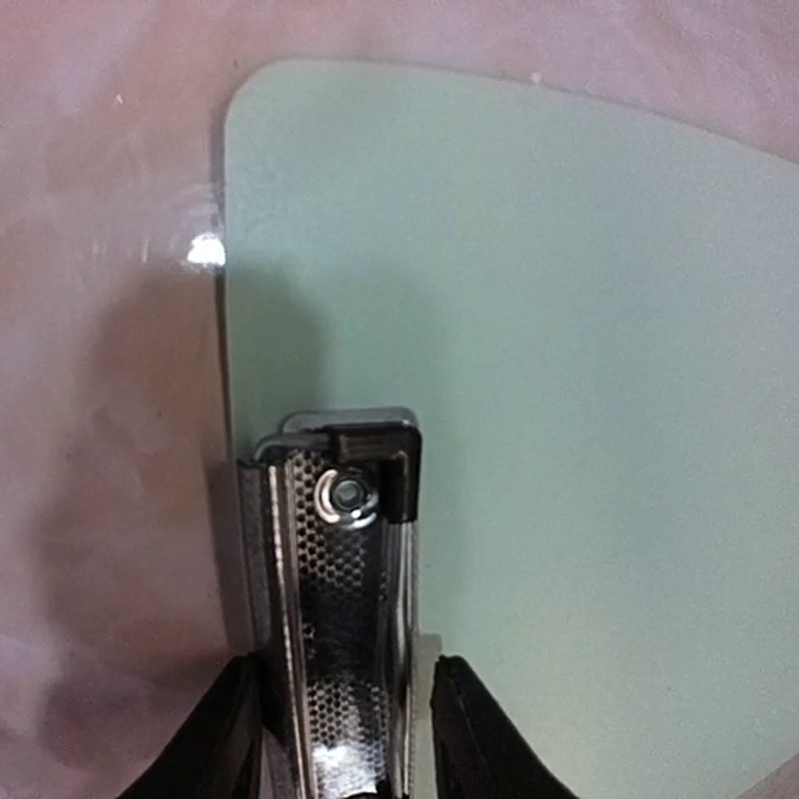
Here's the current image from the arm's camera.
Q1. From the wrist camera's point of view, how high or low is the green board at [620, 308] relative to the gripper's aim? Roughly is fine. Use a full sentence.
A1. From the hand camera's perspective, the green board is offset from the gripper centerline by 6 centimeters up.

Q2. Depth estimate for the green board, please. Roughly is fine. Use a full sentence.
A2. The camera is separated from the green board by 10 centimeters.

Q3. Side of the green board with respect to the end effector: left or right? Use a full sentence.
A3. Measured against the claw, the green board lies right.

